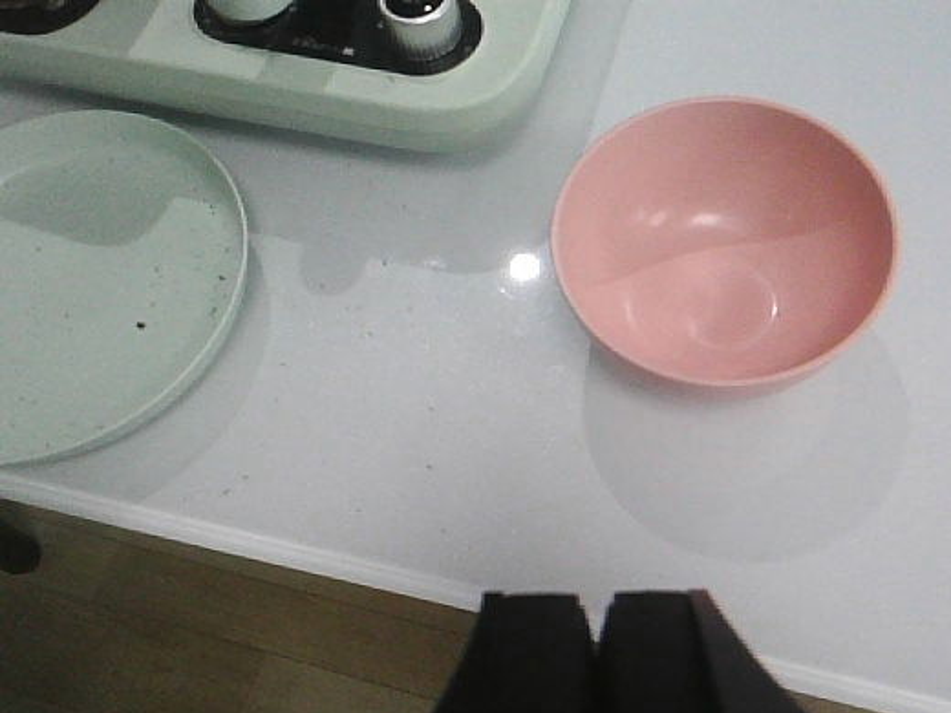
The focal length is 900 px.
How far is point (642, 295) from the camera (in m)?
0.402
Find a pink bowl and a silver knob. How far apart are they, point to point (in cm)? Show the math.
Pink bowl: pixel (725, 245), depth ≈ 40.9 cm
Silver knob: pixel (425, 41), depth ≈ 38.4 cm
Offset in the image plane ≈ 15.5 cm
Depth offset = 40.9 − 38.4 = 2.5 cm
Distance = √(offset in the image plane² + depth offset²) = √(15.5² + 2.5²) = 15.7 cm
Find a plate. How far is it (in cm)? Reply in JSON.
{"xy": [123, 227], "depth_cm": 43.3}
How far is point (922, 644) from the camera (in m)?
0.347
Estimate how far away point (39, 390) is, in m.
0.401
